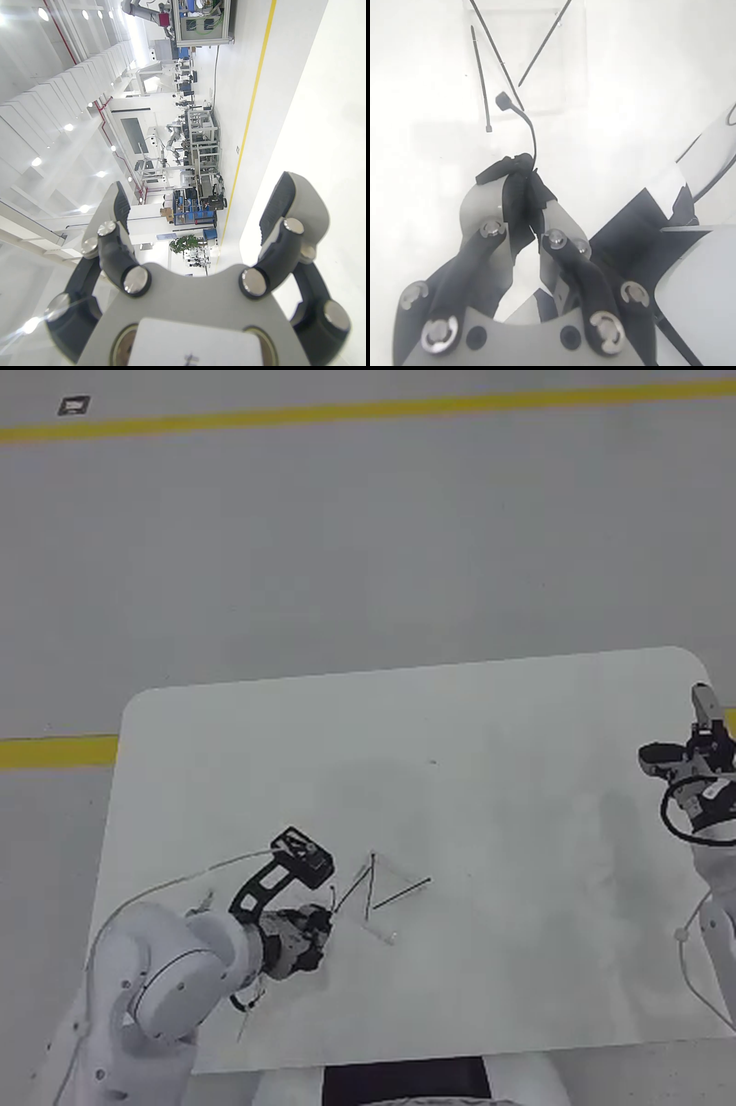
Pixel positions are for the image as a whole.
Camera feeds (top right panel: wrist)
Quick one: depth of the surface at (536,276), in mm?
The surface at (536,276) sits about 276 mm away.
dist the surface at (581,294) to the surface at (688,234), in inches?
Somewhere around 12.9 in.
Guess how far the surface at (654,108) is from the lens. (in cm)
26.7 cm or so.
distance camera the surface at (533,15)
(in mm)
About 198 mm from the camera.
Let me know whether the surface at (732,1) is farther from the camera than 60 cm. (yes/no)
no
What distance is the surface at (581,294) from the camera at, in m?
That's 0.072 m.
